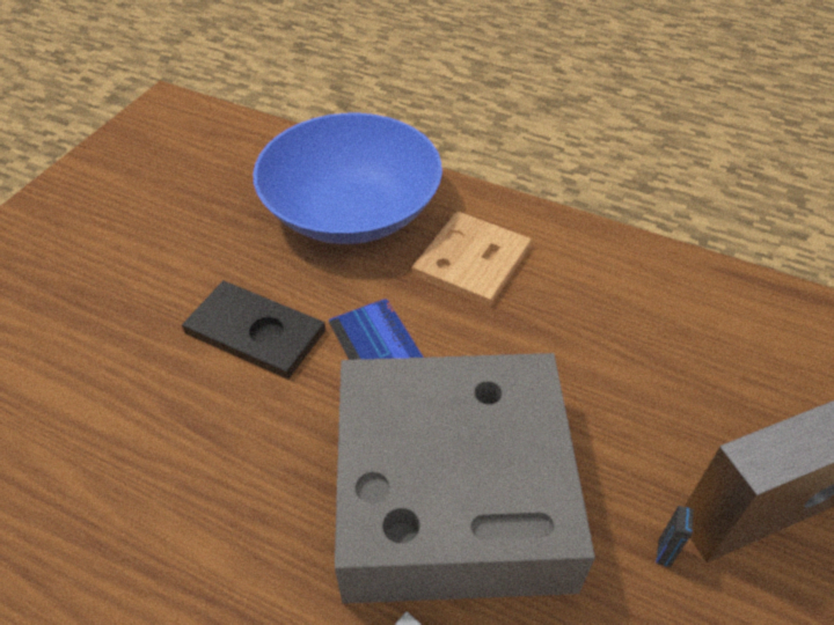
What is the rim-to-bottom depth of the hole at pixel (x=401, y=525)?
2.1cm.
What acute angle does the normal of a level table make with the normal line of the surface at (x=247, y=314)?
0 degrees.
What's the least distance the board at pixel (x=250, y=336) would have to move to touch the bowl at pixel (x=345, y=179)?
6.3cm.
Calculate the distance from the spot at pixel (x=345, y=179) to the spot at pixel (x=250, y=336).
20.5cm.
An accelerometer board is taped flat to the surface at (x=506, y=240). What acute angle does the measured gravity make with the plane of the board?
90 degrees.
